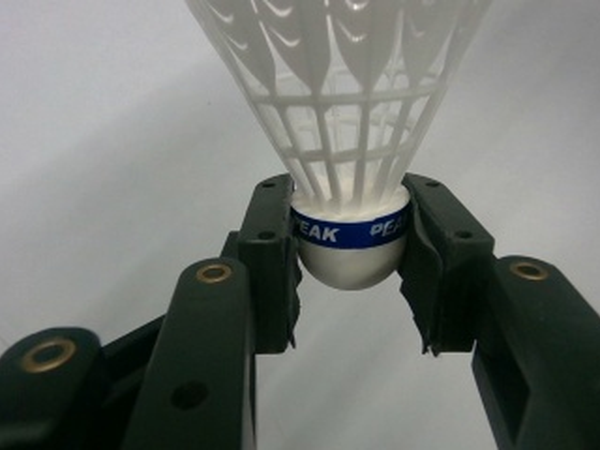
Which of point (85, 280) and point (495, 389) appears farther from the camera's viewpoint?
point (85, 280)

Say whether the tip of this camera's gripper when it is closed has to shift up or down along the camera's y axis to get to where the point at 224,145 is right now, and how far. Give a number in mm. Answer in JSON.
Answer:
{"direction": "up", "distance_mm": 30}

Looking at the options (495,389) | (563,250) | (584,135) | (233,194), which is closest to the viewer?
(495,389)

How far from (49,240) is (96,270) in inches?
0.81

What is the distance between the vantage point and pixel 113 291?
15.2cm

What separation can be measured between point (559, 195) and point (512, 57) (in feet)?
0.287

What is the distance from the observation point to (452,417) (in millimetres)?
158

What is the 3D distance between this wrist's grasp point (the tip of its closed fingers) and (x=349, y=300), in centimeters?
7.0

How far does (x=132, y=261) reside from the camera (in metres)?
0.156

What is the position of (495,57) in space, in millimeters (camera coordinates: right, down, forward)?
(112, -96, 227)

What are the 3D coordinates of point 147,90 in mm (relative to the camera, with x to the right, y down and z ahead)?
(-66, -59, 181)

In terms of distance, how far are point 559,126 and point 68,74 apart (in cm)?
24.7

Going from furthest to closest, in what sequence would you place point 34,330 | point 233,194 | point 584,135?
point 584,135
point 233,194
point 34,330

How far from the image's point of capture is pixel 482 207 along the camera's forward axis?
192 millimetres

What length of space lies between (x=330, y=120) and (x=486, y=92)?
0.603ft

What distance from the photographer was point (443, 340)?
8.4 centimetres

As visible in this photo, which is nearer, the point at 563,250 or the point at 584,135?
the point at 563,250

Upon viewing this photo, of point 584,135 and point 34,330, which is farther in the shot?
point 584,135

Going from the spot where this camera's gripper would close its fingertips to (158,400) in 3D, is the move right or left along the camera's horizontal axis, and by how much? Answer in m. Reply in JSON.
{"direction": "left", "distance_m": 0.027}

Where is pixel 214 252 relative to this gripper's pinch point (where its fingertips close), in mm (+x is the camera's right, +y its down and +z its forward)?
(-43, 15, 55)

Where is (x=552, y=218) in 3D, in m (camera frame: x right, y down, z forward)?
(0.127, -0.003, 0.197)

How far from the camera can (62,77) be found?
6.91 inches

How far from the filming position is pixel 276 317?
0.084 metres

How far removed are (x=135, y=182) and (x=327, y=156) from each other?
115mm

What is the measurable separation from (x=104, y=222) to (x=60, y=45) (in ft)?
0.278

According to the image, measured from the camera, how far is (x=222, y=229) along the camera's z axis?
16.6 cm

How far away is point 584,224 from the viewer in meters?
0.200
